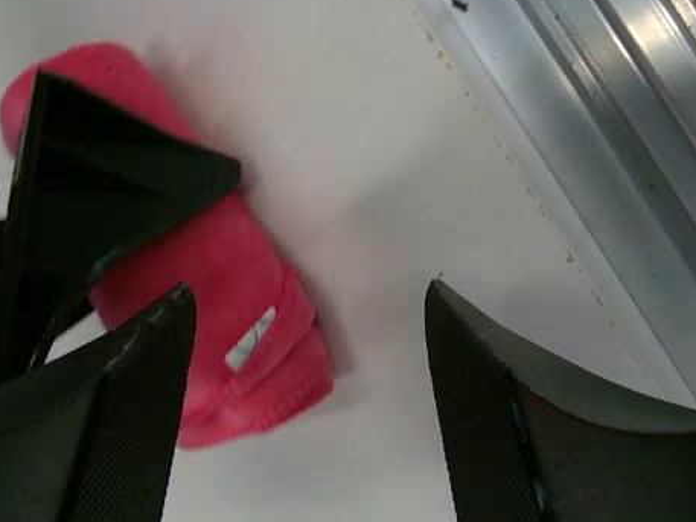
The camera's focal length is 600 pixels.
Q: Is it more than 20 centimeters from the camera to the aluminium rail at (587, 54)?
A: No
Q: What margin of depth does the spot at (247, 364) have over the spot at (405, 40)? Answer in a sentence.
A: The additional distance from the camera to the spot at (247, 364), beyond the spot at (405, 40), is 3.6 centimeters.
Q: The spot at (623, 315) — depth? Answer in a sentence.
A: The z-distance from the camera to the spot at (623, 315) is 17.3 centimeters.
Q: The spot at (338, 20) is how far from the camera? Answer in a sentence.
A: From where the picture was taken, the spot at (338, 20) is about 18.3 centimeters away.
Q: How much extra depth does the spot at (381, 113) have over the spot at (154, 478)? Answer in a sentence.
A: The spot at (381, 113) sits deeper in the scene than the spot at (154, 478), by 7.3 centimeters.
